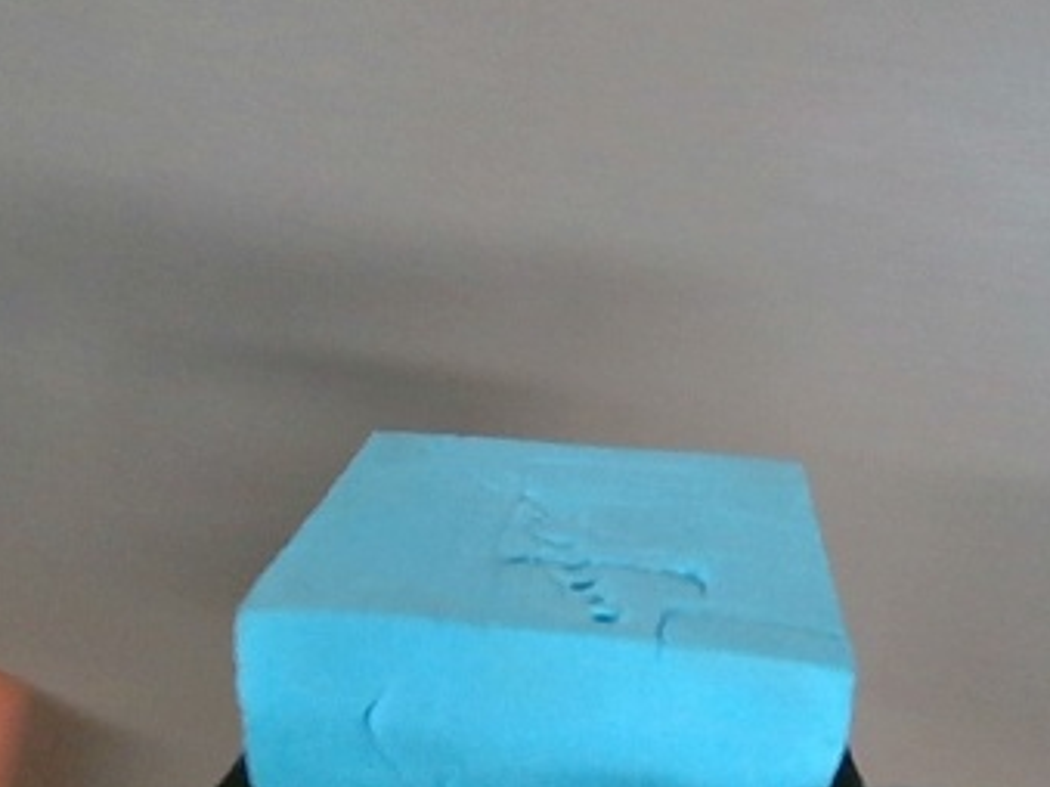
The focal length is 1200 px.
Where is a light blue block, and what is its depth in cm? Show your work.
Pixel: (549, 677)
Edges: (247, 723), (848, 732)
Apparent size = sqrt((848 - 247)^2 + (732 - 723)^2) = 601 px
Physical size ≈ 5.9 cm
Distance = focal length * physical size / apparent size = 1200 * 5.9 / 601 = 11.8 cm
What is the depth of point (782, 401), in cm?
31.4
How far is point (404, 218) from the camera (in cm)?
32.1
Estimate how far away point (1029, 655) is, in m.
0.312
